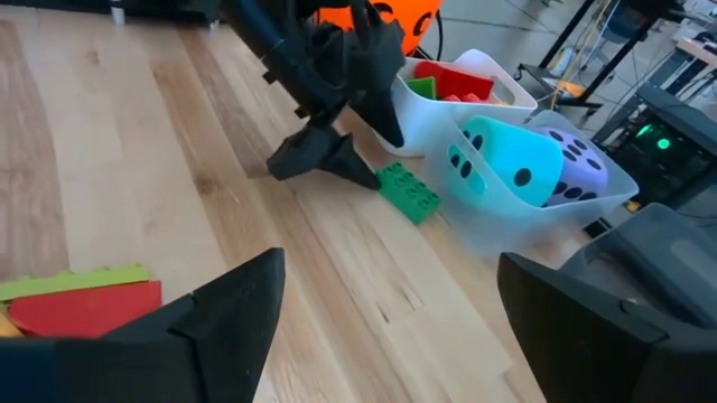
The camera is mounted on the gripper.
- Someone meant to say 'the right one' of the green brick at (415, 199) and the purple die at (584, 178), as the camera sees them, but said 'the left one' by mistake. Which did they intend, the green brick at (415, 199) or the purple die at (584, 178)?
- the purple die
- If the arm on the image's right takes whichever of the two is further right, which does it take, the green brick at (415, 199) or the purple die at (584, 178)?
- the purple die
